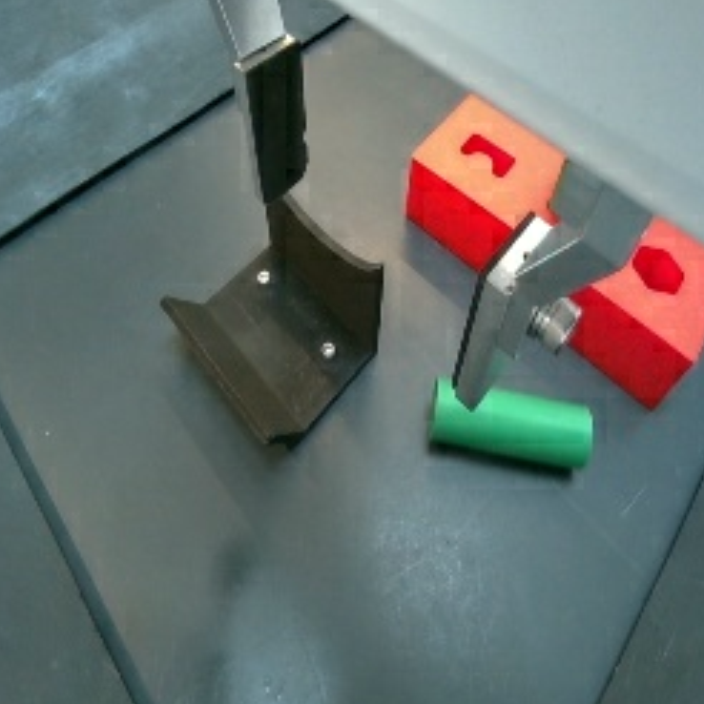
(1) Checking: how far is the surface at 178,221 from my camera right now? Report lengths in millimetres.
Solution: roughly 402 millimetres
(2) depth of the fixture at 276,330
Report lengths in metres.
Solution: roughly 0.343 metres
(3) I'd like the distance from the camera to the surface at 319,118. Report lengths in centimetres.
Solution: roughly 47.0 centimetres
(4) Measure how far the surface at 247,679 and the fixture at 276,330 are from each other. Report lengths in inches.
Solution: roughly 7.0 inches
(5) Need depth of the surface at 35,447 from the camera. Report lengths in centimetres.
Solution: roughly 30.6 centimetres
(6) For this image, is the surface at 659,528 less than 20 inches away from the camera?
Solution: yes
